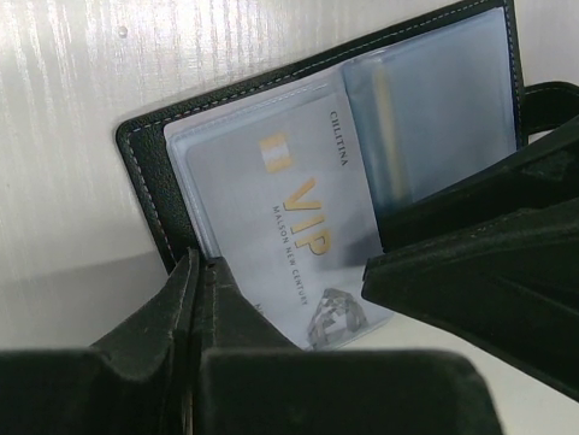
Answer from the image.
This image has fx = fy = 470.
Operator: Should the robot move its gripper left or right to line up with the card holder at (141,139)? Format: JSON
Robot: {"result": "left"}
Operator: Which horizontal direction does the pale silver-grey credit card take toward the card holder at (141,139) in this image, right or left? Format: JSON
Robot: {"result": "left"}
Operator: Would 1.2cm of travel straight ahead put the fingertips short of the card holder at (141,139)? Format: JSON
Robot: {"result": true}
